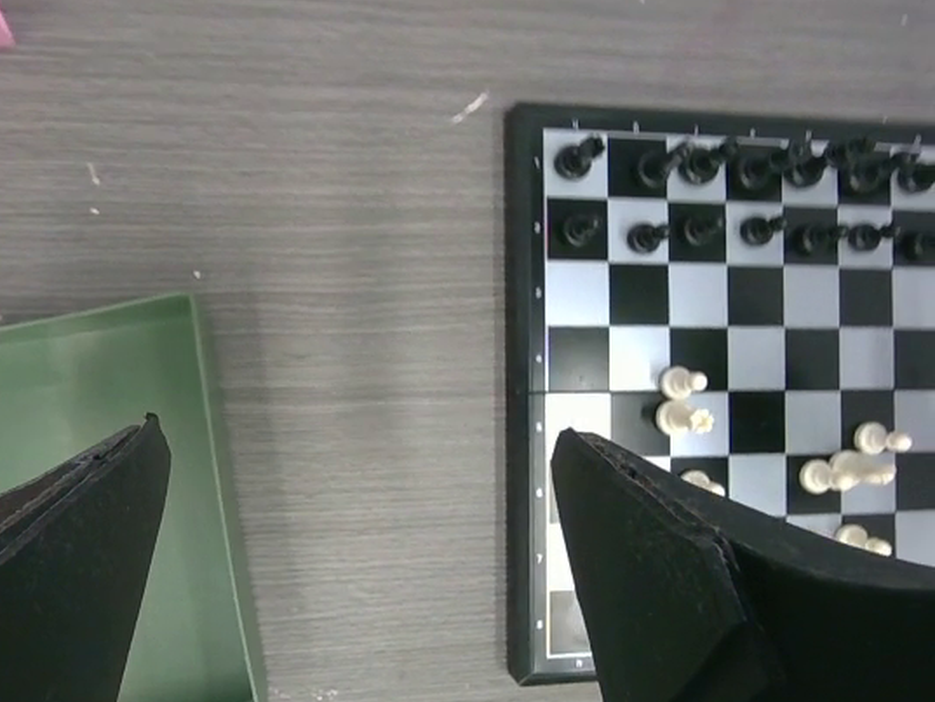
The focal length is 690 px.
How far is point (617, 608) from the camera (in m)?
0.114
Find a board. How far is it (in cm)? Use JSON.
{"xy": [813, 345], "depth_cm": 34.7}
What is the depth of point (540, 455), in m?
0.329
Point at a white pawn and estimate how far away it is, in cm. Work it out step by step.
Pixel: (681, 384)
Edge pixels: (660, 383), (707, 383)
Size in pixels = 707 - 660 = 47 px
Physical size ≈ 2.2 cm
Distance from the camera = focal length × physical size / size in pixels = 690 × 2.2 / 47 = 32.3 cm
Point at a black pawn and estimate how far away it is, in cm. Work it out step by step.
Pixel: (573, 161)
Edge pixels: (560, 175), (598, 137)
Size in pixels = √((598 - 560)² + (175 - 137)²) = 54 px
Physical size ≈ 2.6 cm
Distance from the camera = focal length × physical size / size in pixels = 690 × 2.6 / 54 = 33.2 cm
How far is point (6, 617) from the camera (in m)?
0.083
